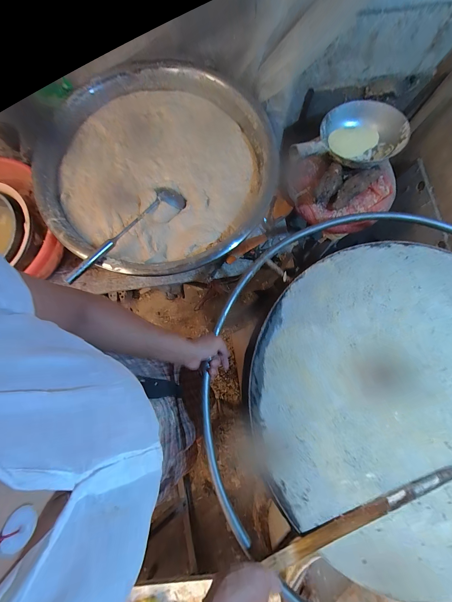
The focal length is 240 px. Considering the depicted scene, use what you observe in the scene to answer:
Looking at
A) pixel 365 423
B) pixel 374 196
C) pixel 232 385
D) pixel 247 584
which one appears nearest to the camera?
pixel 247 584

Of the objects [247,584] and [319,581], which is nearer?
[247,584]

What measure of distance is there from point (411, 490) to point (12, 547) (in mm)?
565

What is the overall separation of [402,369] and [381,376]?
4.6cm

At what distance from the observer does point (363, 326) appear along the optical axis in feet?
1.630

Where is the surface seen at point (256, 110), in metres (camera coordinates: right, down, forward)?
(0.085, -0.531, 0.681)

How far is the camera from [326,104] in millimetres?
799

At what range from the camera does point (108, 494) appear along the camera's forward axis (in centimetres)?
21.6

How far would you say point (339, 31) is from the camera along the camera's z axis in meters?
0.607

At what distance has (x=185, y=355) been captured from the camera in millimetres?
453

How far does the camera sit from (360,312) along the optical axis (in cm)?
50.3

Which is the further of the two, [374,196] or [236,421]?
[236,421]

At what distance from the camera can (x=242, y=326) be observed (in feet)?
4.379

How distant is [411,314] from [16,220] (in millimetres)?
991

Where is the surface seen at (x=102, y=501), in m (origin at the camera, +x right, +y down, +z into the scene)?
(-0.106, 0.173, 0.210)

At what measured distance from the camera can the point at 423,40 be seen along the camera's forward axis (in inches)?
27.23

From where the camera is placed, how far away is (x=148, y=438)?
0.266 m

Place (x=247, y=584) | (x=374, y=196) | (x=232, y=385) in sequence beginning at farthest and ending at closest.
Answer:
(x=232, y=385)
(x=374, y=196)
(x=247, y=584)

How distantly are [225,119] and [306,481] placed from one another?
0.896 meters

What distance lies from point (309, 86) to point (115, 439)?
1020mm

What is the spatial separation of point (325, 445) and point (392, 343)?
237 millimetres

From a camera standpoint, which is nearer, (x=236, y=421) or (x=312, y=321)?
(x=312, y=321)

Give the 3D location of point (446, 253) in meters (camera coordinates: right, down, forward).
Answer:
(0.487, -0.105, 0.539)
